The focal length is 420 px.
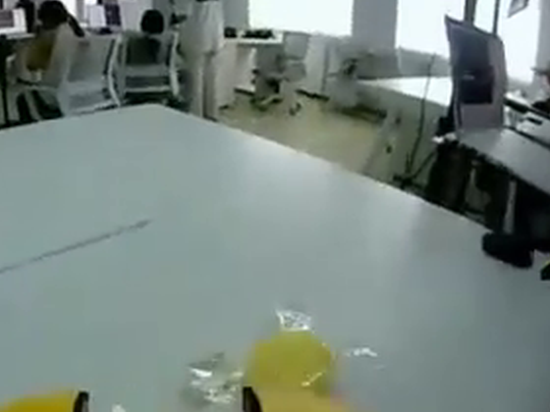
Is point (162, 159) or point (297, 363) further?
point (162, 159)

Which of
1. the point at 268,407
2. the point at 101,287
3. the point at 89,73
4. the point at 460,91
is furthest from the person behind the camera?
the point at 89,73

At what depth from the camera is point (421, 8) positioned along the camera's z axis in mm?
4321

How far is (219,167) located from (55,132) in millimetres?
436

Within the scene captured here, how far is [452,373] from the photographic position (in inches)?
14.91

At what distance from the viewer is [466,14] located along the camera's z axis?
0.84 metres

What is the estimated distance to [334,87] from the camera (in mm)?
5021

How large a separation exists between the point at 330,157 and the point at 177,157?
8.882ft

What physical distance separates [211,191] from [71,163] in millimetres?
283

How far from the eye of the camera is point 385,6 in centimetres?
456.3

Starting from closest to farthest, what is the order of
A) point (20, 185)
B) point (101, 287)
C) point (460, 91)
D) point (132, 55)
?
1. point (101, 287)
2. point (20, 185)
3. point (460, 91)
4. point (132, 55)

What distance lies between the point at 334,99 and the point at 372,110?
1.670ft

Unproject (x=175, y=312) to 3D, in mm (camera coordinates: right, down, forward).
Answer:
(-98, 110, 408)

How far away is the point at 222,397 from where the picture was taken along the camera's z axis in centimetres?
32.4

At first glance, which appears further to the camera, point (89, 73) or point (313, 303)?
point (89, 73)

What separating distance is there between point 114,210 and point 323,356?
0.39m

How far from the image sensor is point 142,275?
453mm

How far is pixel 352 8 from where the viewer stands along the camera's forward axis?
4793 millimetres

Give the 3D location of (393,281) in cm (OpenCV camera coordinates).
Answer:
(15.6, 9.5, 51.7)

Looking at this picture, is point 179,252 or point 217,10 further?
point 217,10

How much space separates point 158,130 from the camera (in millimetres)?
966

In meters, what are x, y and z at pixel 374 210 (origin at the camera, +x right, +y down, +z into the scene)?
(0.172, 0.009, 0.702)

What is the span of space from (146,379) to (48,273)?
0.638ft
